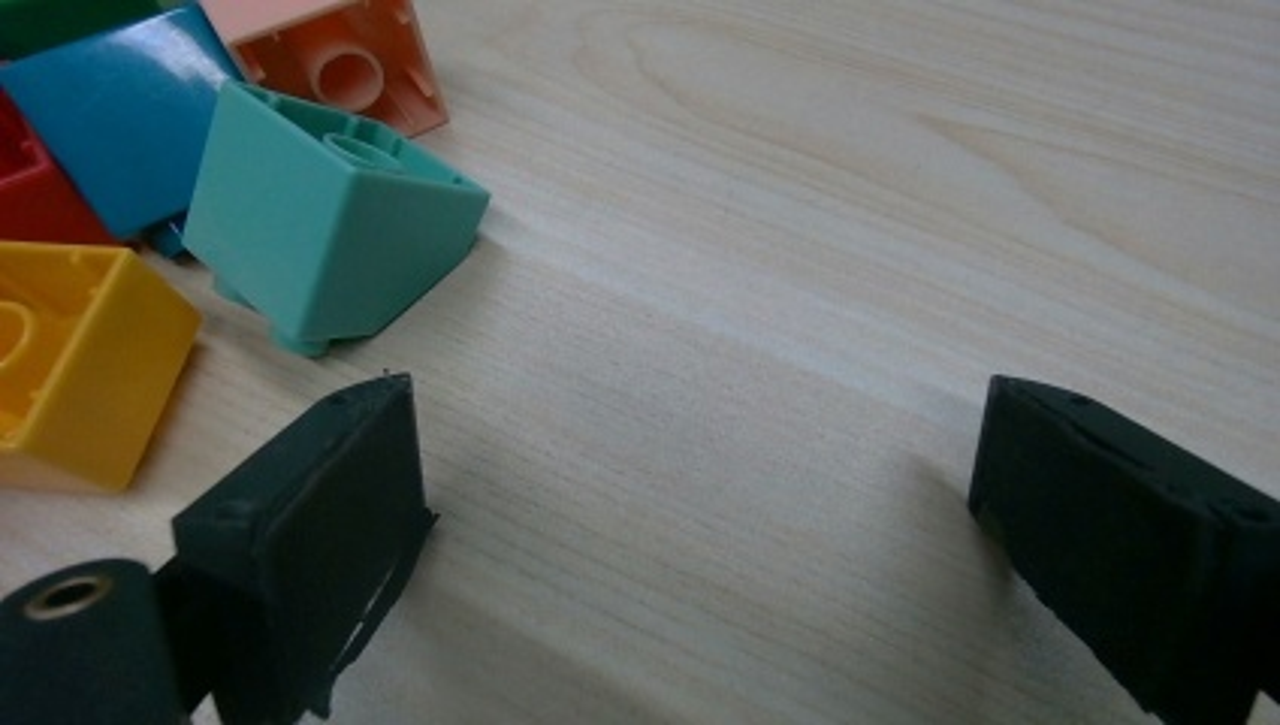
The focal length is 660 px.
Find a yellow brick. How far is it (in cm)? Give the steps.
Pixel: (73, 364)
Edges: (99, 246), (99, 490)
Size in the image = 490 - 246 = 244 px
True size: about 3.5 cm
Depth = focal length * true size / size in the image = 660 * 3.5 / 244 = 9.5 cm
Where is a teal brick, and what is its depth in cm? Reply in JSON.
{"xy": [324, 203], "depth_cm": 9.5}
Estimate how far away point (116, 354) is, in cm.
9.4
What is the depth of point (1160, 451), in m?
0.066
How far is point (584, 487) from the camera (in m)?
0.103
